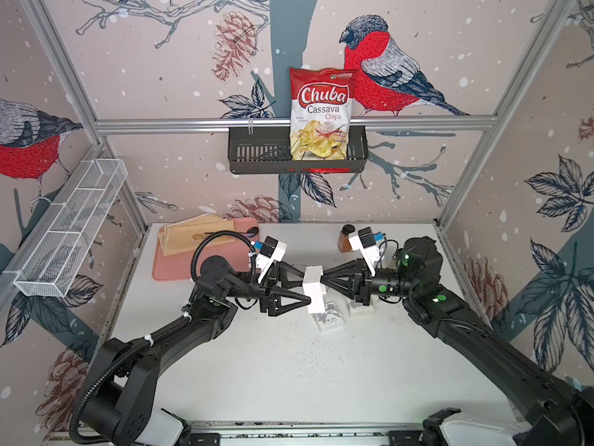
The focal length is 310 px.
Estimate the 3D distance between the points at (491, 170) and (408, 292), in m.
0.692
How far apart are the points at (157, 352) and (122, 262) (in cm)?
77.9
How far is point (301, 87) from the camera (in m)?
0.841
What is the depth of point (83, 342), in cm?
91.1
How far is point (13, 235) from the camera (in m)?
0.703
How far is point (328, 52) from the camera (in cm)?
83.7
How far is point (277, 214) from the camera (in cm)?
125.3
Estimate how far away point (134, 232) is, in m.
1.243
